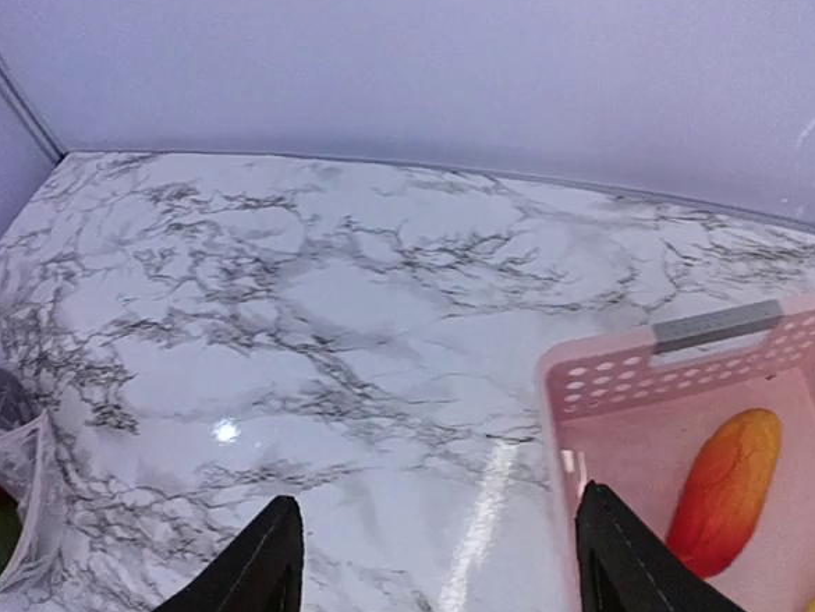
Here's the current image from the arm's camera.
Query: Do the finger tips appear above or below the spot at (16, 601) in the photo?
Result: Above
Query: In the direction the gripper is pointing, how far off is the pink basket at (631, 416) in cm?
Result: 14.7 cm
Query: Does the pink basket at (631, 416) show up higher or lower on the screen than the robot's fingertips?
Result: Higher
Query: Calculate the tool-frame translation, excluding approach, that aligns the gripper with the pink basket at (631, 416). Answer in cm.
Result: Right: 12.6 cm and down: 11.1 cm
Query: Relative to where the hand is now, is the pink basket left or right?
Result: Right
